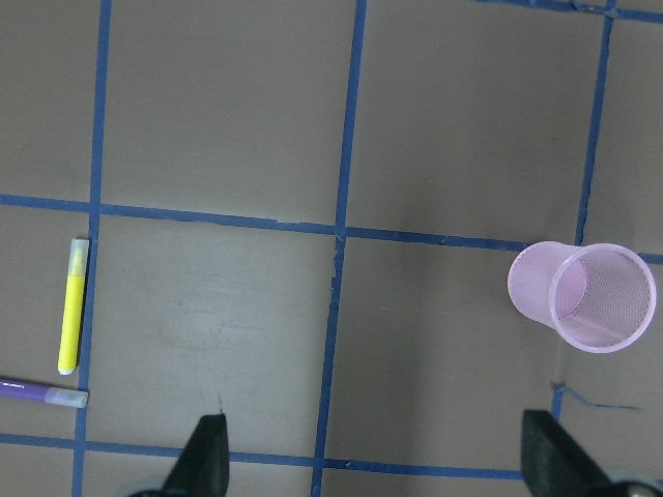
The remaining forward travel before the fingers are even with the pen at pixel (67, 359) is 29.8 centimetres.
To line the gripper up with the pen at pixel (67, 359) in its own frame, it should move 27.2 centimetres to the left and 8.1 centimetres down.
